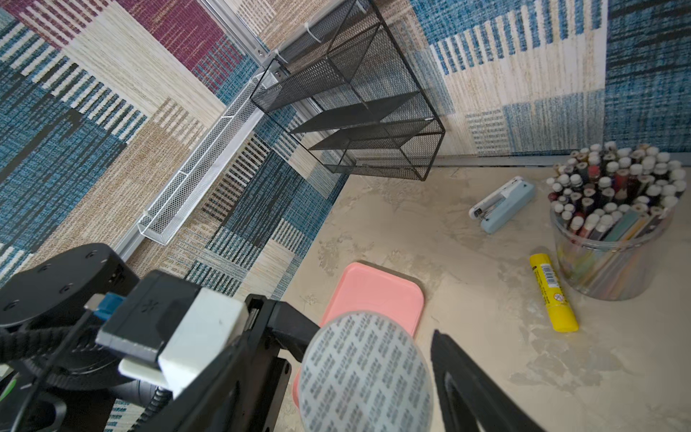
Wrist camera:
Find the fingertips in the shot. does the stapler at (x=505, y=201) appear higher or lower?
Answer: higher
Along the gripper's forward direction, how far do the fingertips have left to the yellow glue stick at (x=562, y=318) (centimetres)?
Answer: 16.4 centimetres
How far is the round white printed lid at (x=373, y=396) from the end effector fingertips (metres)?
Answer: 0.019 metres
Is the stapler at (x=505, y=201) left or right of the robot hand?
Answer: right
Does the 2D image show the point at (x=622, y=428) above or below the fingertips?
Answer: below
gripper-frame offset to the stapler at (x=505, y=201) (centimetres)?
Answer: 28.6 centimetres right, 8.5 centimetres down, 33.1 centimetres forward
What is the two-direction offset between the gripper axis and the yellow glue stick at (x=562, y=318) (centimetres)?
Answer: 28.5 centimetres right, 16.5 centimetres down
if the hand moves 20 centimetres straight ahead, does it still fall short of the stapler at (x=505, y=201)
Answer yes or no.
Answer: yes
